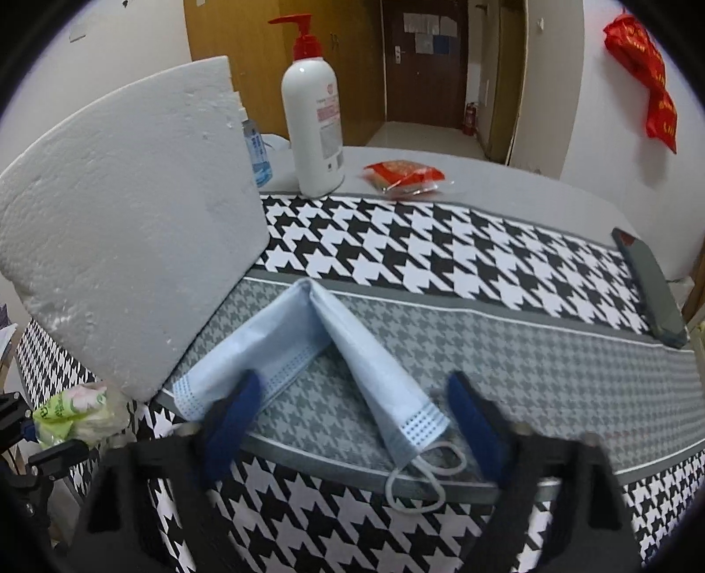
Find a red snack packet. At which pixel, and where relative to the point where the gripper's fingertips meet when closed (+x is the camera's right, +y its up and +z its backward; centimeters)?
(403, 174), offset (4.9, 16.0, -11.3)

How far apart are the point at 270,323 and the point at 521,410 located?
13.8cm

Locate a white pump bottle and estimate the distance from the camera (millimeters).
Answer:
[313,128], 208 millimeters

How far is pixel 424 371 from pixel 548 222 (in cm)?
22.5

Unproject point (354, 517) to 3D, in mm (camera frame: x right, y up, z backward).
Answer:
(1, -100, -94)

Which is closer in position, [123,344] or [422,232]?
[123,344]

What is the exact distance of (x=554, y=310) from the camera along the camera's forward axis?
6.20 inches

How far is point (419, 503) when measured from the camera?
9.6 cm

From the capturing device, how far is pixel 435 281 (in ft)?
0.598

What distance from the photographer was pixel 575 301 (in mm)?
160

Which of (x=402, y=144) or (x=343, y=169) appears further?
(x=402, y=144)

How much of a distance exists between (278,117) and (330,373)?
139.8 centimetres

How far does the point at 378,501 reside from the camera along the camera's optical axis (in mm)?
99

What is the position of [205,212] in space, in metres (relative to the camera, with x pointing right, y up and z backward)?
(-0.090, 0.054, -0.142)

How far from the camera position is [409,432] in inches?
3.38

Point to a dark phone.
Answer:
(650, 293)

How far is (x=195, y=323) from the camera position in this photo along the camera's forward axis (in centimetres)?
15.8

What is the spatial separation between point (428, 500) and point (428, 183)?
257 mm

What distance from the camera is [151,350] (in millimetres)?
125

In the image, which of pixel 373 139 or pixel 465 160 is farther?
pixel 373 139

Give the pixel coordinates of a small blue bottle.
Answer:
(256, 152)
